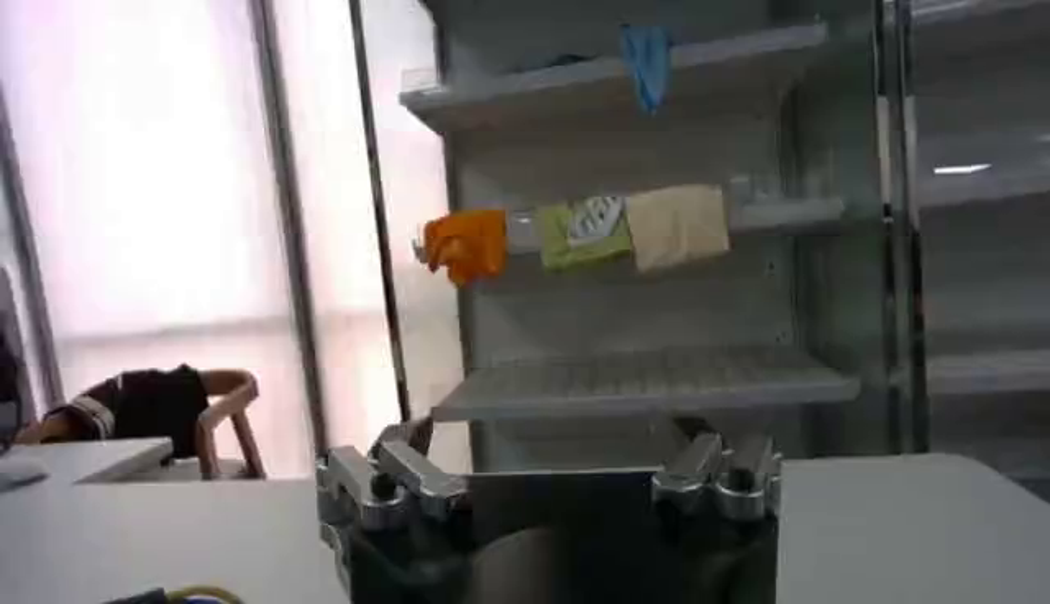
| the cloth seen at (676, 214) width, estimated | 0.191 meters |
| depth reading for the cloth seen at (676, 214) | 1.116 meters |
